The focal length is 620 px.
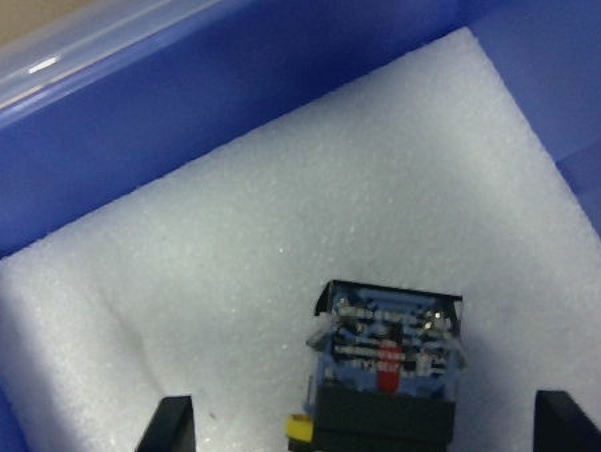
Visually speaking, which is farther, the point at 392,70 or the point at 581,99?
the point at 392,70

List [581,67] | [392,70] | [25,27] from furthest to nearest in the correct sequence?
[25,27]
[392,70]
[581,67]

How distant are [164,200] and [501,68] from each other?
0.109 m

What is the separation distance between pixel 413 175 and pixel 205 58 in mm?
70

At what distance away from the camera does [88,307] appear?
0.183 m

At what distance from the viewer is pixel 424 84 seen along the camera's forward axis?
0.617 ft

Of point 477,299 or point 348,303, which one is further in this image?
point 477,299

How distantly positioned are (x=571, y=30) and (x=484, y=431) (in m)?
0.108

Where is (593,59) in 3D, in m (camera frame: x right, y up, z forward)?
(0.068, 0.039, 0.141)

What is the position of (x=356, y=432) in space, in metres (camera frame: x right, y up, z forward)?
(0.013, -0.047, 0.143)

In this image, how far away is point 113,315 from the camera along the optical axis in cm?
18.2

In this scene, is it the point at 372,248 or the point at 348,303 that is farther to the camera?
the point at 372,248

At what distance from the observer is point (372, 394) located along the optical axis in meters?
0.144

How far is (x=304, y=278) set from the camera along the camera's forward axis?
18.1 centimetres

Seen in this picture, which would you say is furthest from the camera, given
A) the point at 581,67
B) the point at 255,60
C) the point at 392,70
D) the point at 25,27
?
the point at 25,27

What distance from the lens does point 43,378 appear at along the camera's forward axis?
181 mm

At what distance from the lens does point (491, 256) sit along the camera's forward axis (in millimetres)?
180

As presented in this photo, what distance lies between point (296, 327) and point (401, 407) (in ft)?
0.148

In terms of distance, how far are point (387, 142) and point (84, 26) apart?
0.090 meters

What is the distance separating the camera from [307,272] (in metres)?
0.182

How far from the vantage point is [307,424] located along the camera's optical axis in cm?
14.6

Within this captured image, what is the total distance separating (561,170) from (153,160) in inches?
4.74

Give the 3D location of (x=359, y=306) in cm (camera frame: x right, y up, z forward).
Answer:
(1.4, -1.9, 14.9)
